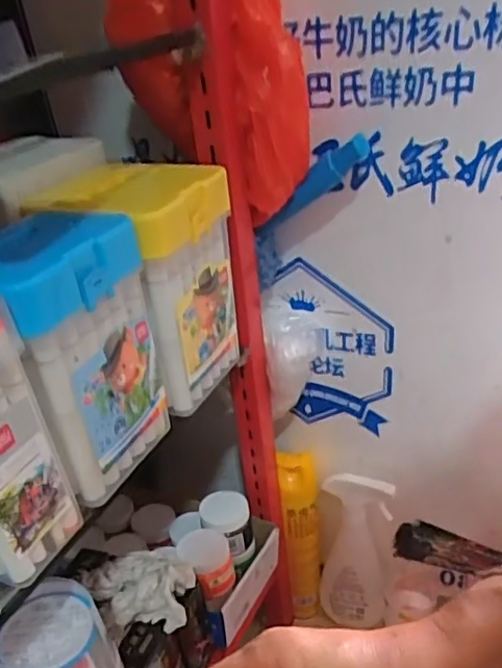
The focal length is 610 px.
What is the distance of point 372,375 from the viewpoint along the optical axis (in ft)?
2.154

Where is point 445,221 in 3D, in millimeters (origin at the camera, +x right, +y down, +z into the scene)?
(167, -89, 566)

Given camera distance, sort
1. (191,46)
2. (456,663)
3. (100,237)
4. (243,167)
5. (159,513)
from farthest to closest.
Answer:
1. (159,513)
2. (243,167)
3. (191,46)
4. (100,237)
5. (456,663)

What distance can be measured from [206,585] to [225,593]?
0.029 m

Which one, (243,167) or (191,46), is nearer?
(191,46)

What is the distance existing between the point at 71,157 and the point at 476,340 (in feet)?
1.269

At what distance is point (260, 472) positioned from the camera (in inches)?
26.64

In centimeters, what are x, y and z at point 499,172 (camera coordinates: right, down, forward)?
(19.5, -11.8, 52.6)

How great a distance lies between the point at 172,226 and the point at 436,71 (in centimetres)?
23.7

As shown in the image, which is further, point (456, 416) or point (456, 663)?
point (456, 416)

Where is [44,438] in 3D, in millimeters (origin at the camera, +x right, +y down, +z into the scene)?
(-121, 63, 358)

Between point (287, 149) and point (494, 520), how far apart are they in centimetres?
43.5

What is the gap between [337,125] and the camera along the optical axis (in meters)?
0.568

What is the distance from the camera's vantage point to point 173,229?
1.493ft

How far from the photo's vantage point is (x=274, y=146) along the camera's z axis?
53.8cm

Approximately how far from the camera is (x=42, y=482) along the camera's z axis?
35.6cm

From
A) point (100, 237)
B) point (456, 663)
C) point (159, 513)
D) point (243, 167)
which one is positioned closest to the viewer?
point (456, 663)

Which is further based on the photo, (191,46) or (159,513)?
(159,513)

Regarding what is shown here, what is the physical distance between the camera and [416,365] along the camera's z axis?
2.073 feet

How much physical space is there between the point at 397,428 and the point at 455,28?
0.357 meters

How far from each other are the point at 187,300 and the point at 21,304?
15.9cm

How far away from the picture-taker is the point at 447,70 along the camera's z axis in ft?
1.713

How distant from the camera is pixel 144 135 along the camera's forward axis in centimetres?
64.5
